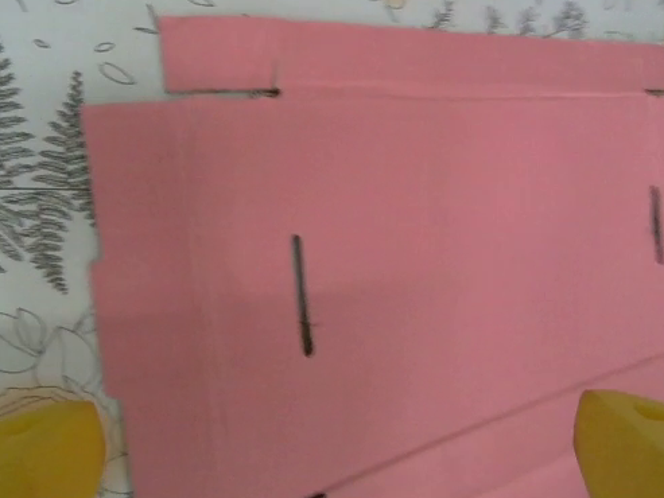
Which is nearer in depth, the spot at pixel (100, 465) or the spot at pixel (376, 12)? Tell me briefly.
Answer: Pretty sure it's the spot at pixel (100, 465).
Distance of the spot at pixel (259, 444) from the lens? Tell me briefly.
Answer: 170 millimeters from the camera.
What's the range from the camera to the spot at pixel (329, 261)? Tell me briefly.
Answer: The camera is 181 millimeters from the spot at pixel (329, 261).
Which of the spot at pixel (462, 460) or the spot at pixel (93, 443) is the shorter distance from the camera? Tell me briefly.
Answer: Should be the spot at pixel (93, 443).
